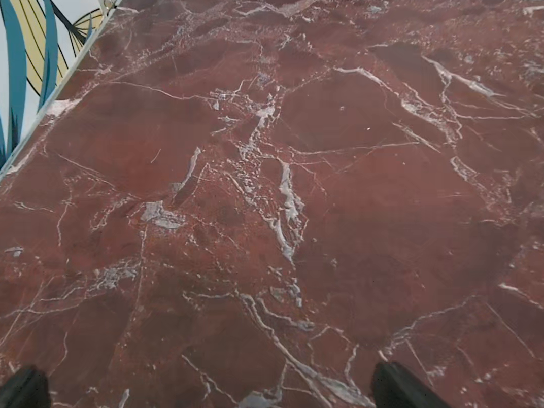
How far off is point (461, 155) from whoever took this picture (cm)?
24.0 centimetres
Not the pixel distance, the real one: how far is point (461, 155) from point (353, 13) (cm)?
16.1 centimetres
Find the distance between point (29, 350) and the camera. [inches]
6.9 inches
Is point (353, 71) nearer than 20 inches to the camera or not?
yes
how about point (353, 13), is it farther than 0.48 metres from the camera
no
